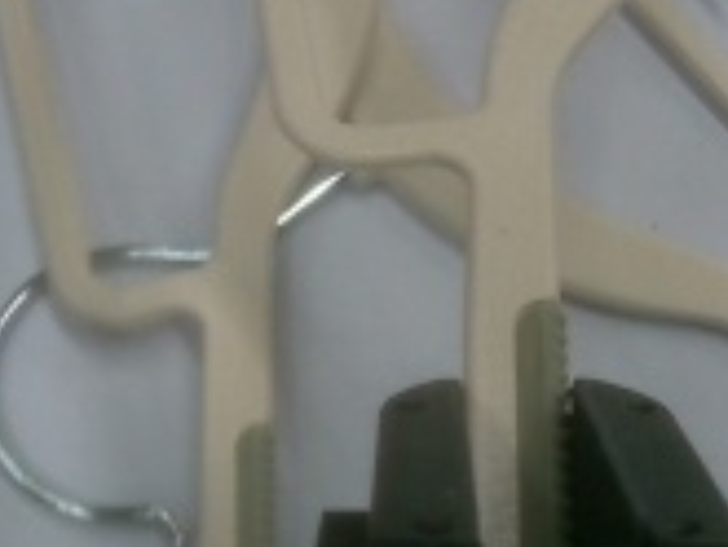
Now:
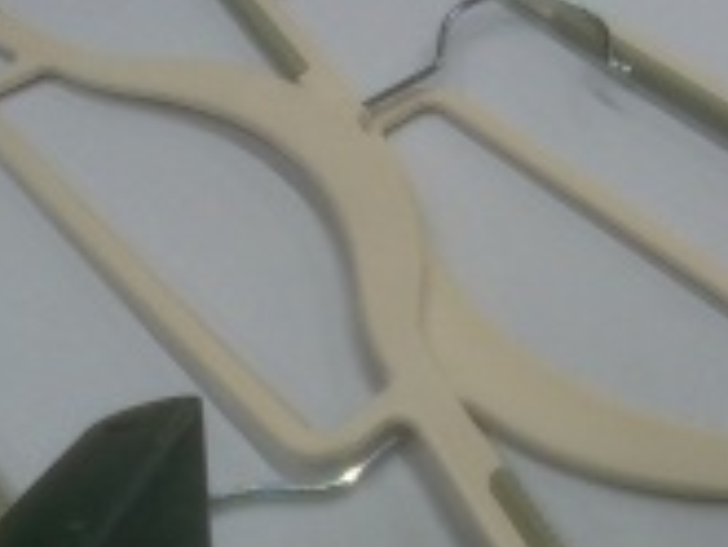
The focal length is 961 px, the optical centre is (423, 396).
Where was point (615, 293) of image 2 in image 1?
[580, 54]
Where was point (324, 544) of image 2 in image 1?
[207, 320]
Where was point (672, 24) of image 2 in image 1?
out of view
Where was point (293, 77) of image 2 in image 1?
out of view
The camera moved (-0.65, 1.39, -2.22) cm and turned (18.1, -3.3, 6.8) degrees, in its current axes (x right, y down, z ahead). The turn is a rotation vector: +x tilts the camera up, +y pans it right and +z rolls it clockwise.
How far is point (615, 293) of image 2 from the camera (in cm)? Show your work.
Same point in image 1: (580, 54)
Lens distortion: small
Without the rotation = (580, 54) rotated by (-18.1, 3.3, -6.8) degrees = (604, 351)
Disparity in y = 351 - 293 = 58 px
Pixels from centre = 351 - 396 = -45 px
Depth = (focal length · move down - pixels from centre · move ahead) / disparity = (961 · 1.39 - (-45) · (-2.22)) / 58 = (1335.79 - 99.9) / 58 = 1235.89 / 58 = 21.3 cm
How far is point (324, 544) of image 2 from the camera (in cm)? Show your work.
Same point in image 1: (207, 320)
Lens distortion: small
Without the rotation = (207, 320) rotated by (-18.1, 3.3, -6.8) degrees = (270, 650)
Disparity in y = 650 - 544 = 106 px
Pixels from centre = 650 - 396 = 254 px
Depth = (focal length · move down - pixels from centre · move ahead) / disparity = (961 · 1.39 - 254 · (-2.22)) / 106 = (1335.79 - (-563.88)) / 106 = 1899.67 / 106 = 17.9 cm
